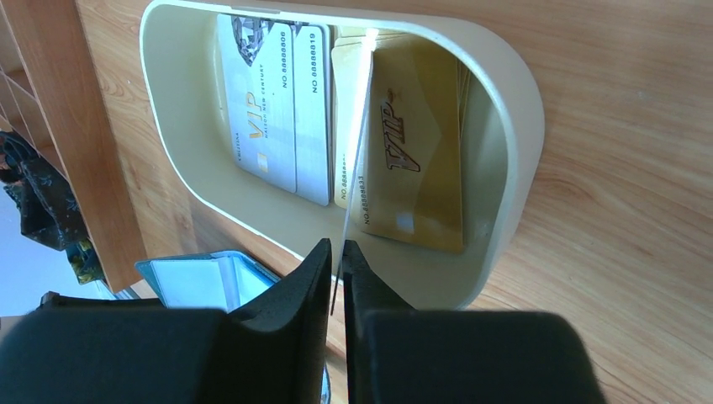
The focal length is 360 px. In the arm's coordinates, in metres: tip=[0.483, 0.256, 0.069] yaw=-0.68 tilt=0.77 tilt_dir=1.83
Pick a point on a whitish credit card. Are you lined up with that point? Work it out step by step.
Whitish credit card: at (313, 149)
Going straight down, the gripper lands at: (378, 220)
Gap right in the picture ≈ -0.040 m
Gap up in the picture ≈ 0.027 m
Picture right, in the arm's axes = (cos(yaw), sin(yaw)) = (cos(-0.68), sin(-0.68)) = (0.778, -0.629)
Picture up, in the arm's axes = (-sin(yaw), cos(yaw)) = (0.629, 0.778)
Move = gap right * picture right + gap up * picture up = -0.040 * (0.778, -0.629) + 0.027 * (0.629, 0.778) = (-0.014, 0.046) m
Goal = tip + move = (0.483, 0.256) + (-0.014, 0.046) = (0.469, 0.302) m
Length of the move = sqrt((-0.014)^2 + 0.046^2) = 0.048 m
Lined up (within 0.02 m)? 0.048 >= 0.02, so no
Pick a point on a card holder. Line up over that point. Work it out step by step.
Card holder: at (436, 278)
Going straight down, the gripper lands at: (378, 220)
Gap right in the picture ≈ 0.035 m
Gap up in the picture ≈ -0.013 m
Picture right, in the arm's axes = (cos(yaw), sin(yaw)) = (cos(-0.68), sin(-0.68)) = (0.778, -0.629)
Picture up, in the arm's axes = (-sin(yaw), cos(yaw)) = (0.629, 0.778)
Move = gap right * picture right + gap up * picture up = 0.035 * (0.778, -0.629) + (-0.013) * (0.629, 0.778) = (0.019, -0.032) m
Goal = tip + move = (0.483, 0.256) + (0.019, -0.032) = (0.502, 0.224) m
Length of the move = sqrt(0.019^2 + (-0.032)^2) = 0.037 m
Lined up to begin with (within 0.02 m)? 0.037 >= 0.02, so no
